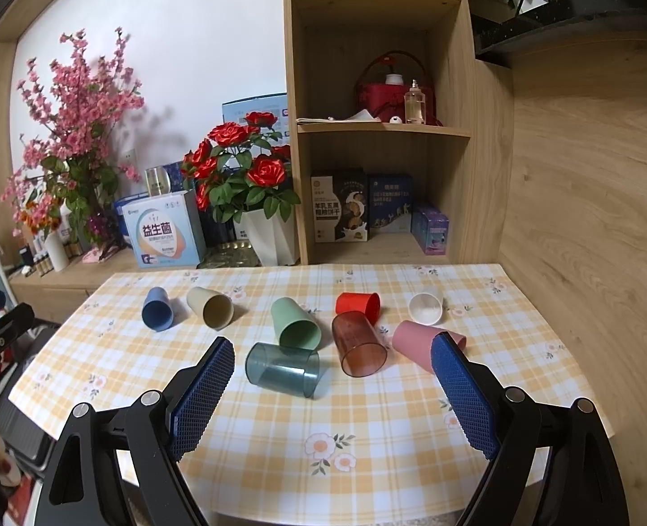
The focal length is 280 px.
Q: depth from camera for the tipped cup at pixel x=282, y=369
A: The tipped cup at pixel x=282, y=369 sits about 34.5 cm away.
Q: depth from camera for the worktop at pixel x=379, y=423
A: The worktop at pixel x=379, y=423 sits about 31.3 cm away.
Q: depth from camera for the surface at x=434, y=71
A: The surface at x=434, y=71 sits about 66.2 cm away.
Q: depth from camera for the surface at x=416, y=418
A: The surface at x=416, y=418 sits about 31.2 cm away.
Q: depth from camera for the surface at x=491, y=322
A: The surface at x=491, y=322 sits about 46.8 cm away.
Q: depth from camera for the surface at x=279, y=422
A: The surface at x=279, y=422 sits about 32.3 cm away.
